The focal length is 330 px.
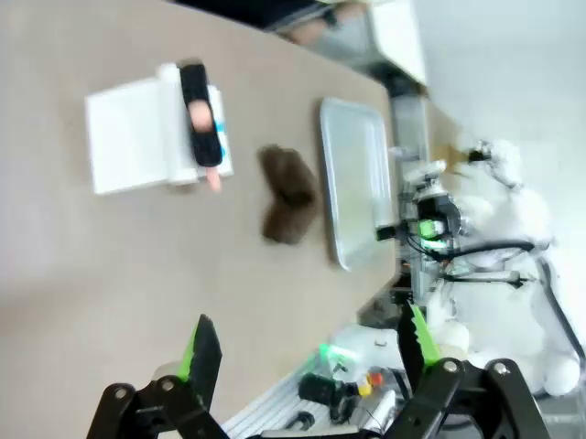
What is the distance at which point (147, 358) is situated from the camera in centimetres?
33.6

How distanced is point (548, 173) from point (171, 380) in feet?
13.494

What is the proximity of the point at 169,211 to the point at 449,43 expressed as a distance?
14.398ft

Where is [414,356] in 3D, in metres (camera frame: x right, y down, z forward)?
(0.042, 0.044, 0.112)

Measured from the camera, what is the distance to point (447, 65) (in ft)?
11.693

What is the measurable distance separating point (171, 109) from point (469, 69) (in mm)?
4320

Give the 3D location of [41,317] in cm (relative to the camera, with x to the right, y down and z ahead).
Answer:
(-24.4, 7.7, 23.8)

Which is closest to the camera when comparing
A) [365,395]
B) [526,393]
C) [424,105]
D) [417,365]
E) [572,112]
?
[526,393]

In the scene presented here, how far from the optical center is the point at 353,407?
1.017 metres

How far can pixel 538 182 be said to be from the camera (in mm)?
3040

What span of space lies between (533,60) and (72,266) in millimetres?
4516

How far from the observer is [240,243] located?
0.467 m

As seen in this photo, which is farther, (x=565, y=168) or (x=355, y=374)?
(x=565, y=168)

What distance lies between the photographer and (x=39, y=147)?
23.6 cm

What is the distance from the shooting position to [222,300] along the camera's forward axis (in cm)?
43.6

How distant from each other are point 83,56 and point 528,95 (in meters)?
4.246

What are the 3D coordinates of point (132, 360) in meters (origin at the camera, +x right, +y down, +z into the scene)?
(-0.187, 0.139, 0.319)

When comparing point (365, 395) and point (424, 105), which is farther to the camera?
point (424, 105)

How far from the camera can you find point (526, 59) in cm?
290.0

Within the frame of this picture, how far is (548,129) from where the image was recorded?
113.49 inches

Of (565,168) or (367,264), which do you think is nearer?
(367,264)

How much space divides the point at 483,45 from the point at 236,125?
425.3 cm

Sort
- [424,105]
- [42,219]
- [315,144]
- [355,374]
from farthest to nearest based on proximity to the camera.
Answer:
[424,105] → [355,374] → [315,144] → [42,219]
